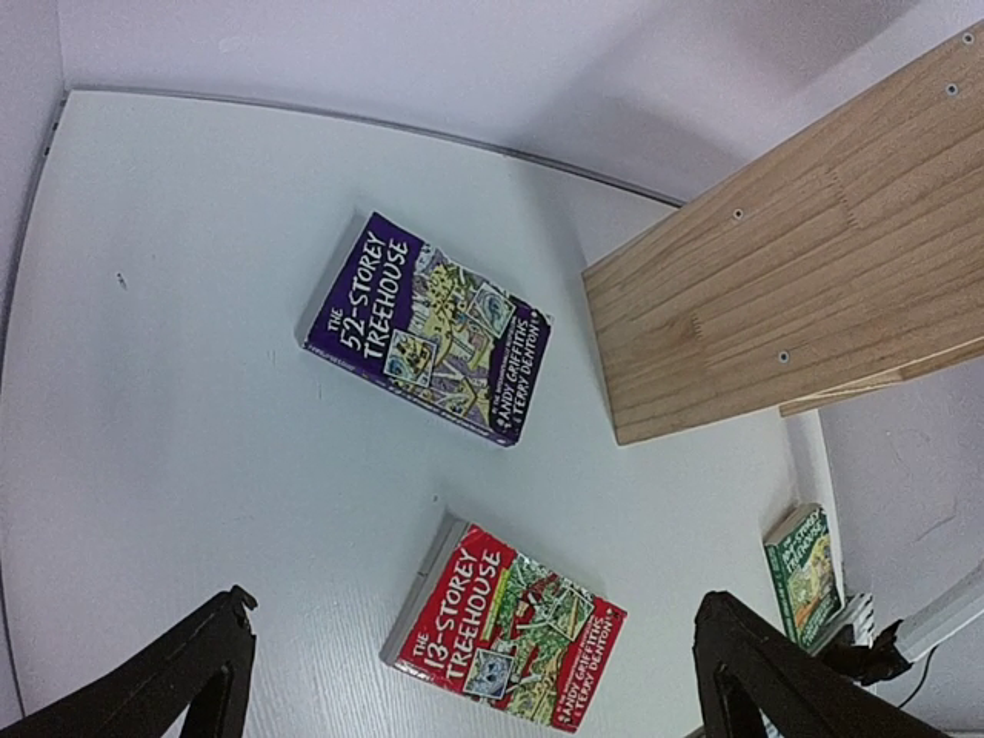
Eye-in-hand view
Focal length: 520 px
### State the lateral offset of the purple book seen at (411, 322) with respect to the gripper tips. Report lengths in cm.
left: 5.7 centimetres

### State the lateral offset of the red book seen at (494, 629) with respect to the gripper tips. Report lengths in cm.
right: 1.1 centimetres

### What's the camera depth reading for the red book seen at (494, 629)? Report lengths in cm.
38.2 centimetres

### How much more forward travel do the fingers need to be level with the purple book seen at (411, 322)? Report lengths in cm.
33.5 centimetres

### How should the TCP move vertically in its camera image, up or down, to point straight at the red book seen at (494, 629)?
down

